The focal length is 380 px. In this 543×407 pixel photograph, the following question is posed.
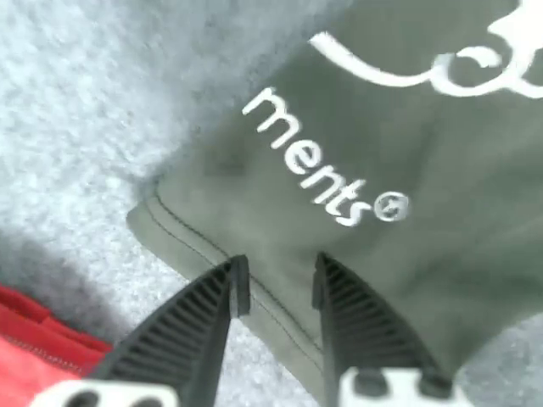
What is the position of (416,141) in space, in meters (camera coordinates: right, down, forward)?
(0.058, -0.025, 0.153)

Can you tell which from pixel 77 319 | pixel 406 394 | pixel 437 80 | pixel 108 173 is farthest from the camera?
pixel 77 319

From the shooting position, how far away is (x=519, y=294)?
17.3cm

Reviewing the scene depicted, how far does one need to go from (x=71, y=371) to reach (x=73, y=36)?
135 millimetres

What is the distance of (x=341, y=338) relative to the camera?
3.53 inches

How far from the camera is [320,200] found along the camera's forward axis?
16.0cm

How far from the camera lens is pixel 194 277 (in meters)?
0.182

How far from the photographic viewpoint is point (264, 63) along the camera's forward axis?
148 mm

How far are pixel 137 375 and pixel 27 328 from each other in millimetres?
115

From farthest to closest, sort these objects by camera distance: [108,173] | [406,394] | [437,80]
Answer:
[108,173] → [437,80] → [406,394]

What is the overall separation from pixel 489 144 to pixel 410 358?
105 mm

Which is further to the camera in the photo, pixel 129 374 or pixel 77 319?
pixel 77 319

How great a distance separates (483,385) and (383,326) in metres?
0.146

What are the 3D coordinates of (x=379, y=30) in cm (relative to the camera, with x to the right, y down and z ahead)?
(4.0, -6.4, 14.1)

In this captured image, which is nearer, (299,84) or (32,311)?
(299,84)

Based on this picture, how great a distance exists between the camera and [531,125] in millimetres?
146

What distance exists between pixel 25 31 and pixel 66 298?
0.122 m

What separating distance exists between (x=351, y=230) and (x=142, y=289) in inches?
4.09

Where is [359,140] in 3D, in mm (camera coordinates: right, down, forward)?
(35, -26, 153)

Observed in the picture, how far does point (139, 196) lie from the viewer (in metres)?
0.170

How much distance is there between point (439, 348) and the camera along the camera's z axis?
176 mm

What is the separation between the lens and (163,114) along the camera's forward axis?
0.514ft

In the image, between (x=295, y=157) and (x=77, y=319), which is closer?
(x=295, y=157)
